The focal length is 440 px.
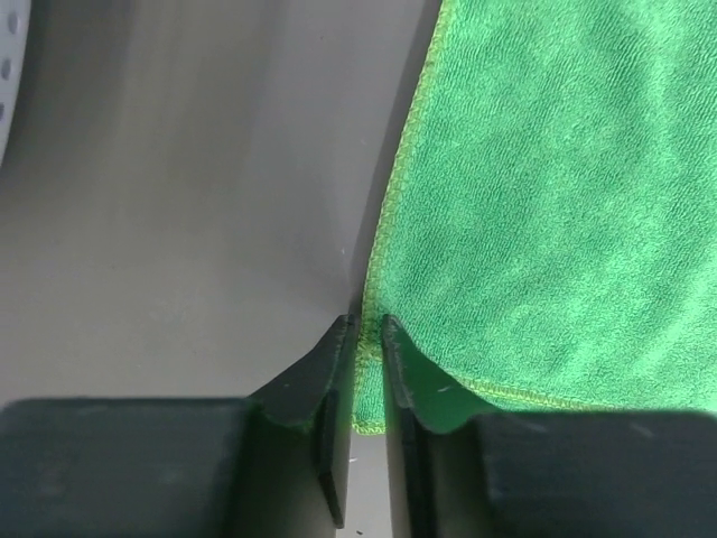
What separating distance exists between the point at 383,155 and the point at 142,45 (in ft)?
0.257

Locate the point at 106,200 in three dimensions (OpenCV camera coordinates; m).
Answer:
(-0.081, -0.022, 0.137)

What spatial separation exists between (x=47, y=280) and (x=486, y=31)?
0.162 metres

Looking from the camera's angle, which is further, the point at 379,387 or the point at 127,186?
the point at 379,387

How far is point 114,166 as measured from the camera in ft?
0.441

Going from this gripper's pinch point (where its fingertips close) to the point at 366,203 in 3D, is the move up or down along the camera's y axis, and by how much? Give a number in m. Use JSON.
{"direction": "up", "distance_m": 0.041}

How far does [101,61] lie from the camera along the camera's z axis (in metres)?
0.127

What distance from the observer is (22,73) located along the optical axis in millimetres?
125

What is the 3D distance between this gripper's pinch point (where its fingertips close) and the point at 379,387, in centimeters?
2.9

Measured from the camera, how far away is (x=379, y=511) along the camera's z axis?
0.180m

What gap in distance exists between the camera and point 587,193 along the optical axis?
6.07 inches

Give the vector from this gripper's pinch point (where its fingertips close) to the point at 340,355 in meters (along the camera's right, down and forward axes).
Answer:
(-0.007, 0.002, -0.043)

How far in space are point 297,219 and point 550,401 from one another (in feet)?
0.399

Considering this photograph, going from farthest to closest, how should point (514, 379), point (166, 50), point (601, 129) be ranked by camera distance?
point (514, 379)
point (601, 129)
point (166, 50)

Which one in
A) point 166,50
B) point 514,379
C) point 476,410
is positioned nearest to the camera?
point 476,410

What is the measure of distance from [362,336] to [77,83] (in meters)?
0.119

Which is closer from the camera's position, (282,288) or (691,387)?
(282,288)

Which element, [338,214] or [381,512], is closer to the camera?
[338,214]

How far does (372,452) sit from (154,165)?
0.131 m

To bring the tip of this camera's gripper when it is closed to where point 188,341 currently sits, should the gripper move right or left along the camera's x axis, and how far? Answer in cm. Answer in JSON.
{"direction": "left", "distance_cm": 6.2}

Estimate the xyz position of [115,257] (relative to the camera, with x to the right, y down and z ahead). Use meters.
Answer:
(-0.081, -0.004, 0.142)

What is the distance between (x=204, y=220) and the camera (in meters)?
0.142

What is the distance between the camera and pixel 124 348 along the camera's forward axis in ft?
0.492

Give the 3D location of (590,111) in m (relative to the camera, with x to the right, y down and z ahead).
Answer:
(0.077, -0.054, 0.147)

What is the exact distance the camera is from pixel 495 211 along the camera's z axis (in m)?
0.152

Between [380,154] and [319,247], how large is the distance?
37 mm

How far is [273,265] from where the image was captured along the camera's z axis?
0.487ft
